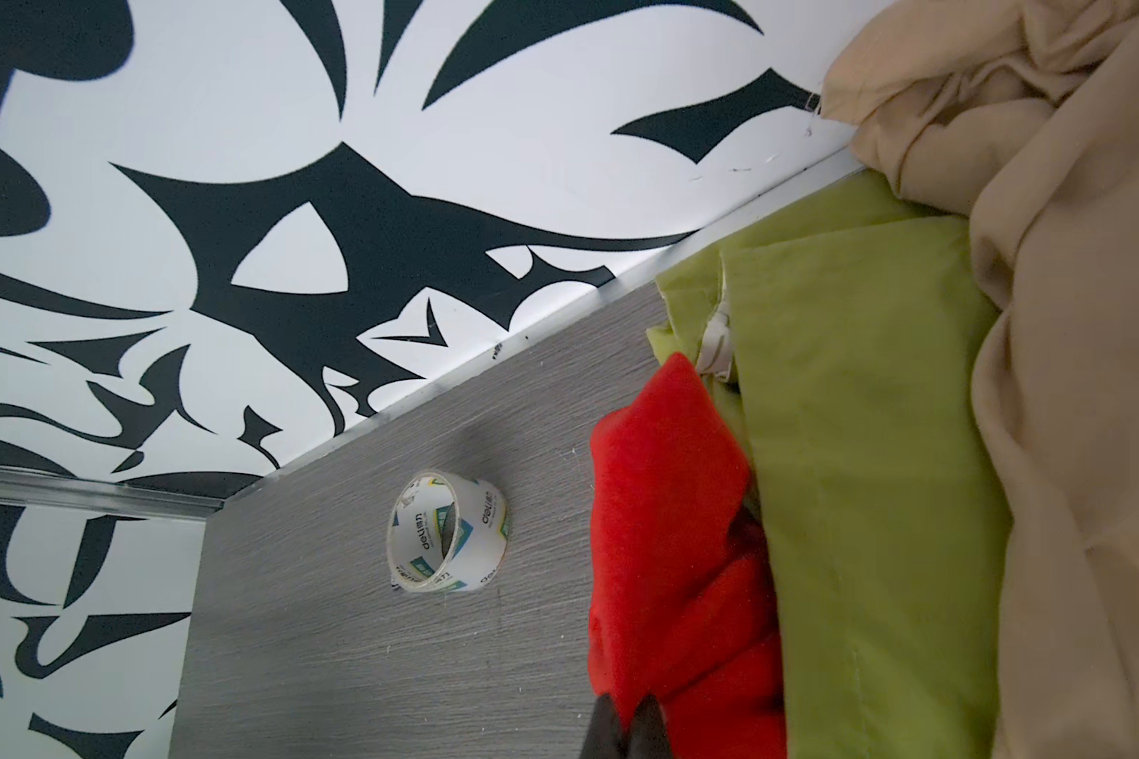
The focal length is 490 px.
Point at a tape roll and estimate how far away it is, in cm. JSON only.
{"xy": [465, 514], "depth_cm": 34.9}
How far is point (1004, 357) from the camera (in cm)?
17.1
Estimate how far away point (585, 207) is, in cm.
34.4
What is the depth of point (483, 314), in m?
0.436
